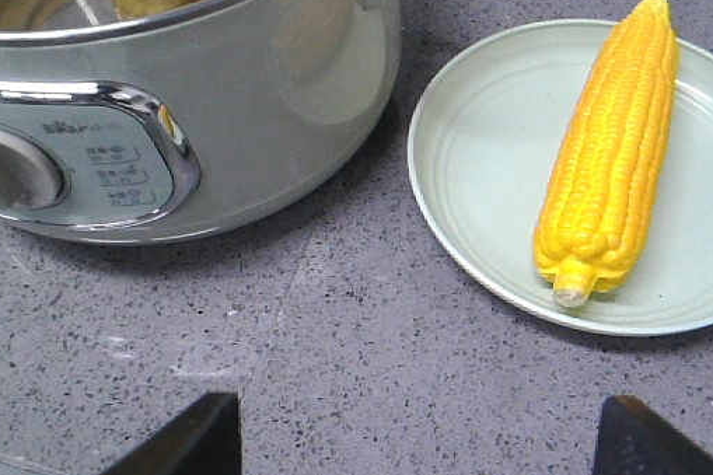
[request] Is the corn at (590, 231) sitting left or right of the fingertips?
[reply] right
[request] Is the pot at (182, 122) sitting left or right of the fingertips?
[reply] left
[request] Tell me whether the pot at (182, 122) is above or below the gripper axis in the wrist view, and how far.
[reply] up: 30 millimetres
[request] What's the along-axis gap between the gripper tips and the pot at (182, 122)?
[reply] 161 millimetres
